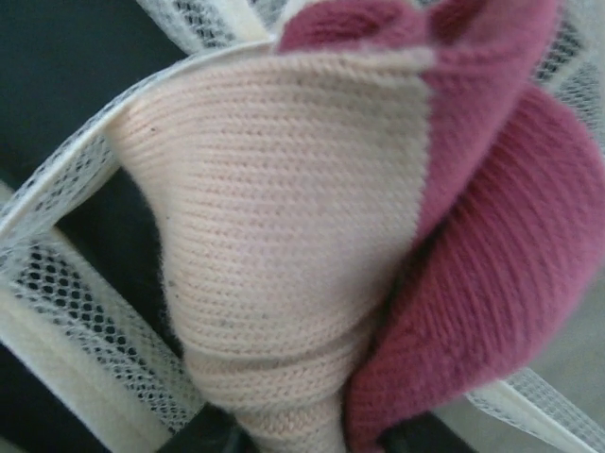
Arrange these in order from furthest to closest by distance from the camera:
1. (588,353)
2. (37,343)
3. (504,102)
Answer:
1. (588,353)
2. (37,343)
3. (504,102)

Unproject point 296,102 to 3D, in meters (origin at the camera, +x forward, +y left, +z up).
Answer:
(0.051, 0.001, 0.017)

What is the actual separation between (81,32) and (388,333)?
4.31 inches

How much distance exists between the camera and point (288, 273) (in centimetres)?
5.5

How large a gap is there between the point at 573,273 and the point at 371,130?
38mm

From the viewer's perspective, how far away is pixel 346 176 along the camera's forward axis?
53 millimetres

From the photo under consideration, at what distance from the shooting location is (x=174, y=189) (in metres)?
0.060

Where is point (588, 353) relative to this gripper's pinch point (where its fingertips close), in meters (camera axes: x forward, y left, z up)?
(0.098, -0.147, -0.032)

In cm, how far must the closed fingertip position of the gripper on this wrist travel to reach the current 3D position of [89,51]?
10.3

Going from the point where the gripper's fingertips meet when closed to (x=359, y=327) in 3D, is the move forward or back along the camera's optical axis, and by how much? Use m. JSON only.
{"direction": "back", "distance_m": 0.032}

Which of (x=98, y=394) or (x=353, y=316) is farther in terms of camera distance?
(x=98, y=394)

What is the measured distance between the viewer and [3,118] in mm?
97

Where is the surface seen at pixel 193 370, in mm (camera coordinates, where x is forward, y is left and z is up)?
(61, 19, -24)

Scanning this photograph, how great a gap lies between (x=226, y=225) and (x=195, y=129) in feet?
0.053

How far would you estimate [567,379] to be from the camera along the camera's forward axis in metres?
0.190

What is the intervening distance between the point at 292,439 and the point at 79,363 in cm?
6.0

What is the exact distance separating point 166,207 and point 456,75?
0.157ft

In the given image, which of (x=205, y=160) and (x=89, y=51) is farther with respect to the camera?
(x=89, y=51)

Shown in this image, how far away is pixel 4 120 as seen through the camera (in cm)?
9.7

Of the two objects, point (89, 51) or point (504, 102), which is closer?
point (504, 102)

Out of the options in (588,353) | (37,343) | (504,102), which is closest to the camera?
(504,102)

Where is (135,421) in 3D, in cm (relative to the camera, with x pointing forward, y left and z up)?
(9.0, 4.2, -4.8)

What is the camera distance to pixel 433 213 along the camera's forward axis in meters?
0.058

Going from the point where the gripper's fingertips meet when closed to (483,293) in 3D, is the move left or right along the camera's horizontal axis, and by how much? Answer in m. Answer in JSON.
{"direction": "right", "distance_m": 0.025}

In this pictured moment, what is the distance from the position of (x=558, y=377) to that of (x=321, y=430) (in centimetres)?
18.5

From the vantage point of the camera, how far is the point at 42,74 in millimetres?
98

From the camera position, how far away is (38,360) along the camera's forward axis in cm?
8.3
